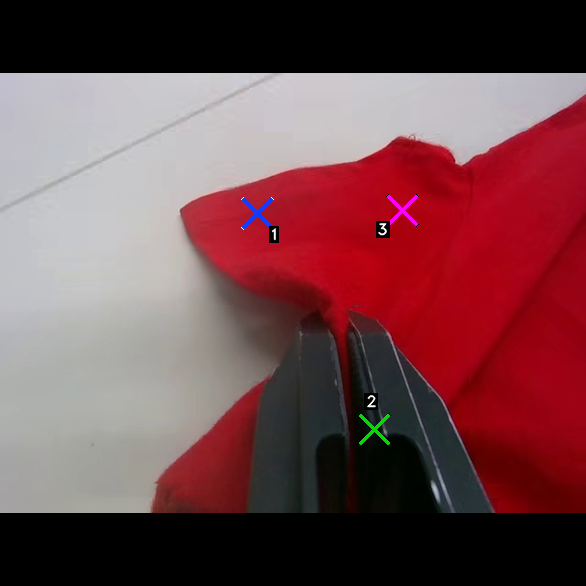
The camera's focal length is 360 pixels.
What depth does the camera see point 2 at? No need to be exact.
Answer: 6 cm
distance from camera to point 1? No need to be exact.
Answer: 14 cm
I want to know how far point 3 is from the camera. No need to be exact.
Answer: 14 cm
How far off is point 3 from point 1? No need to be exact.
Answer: 6 cm
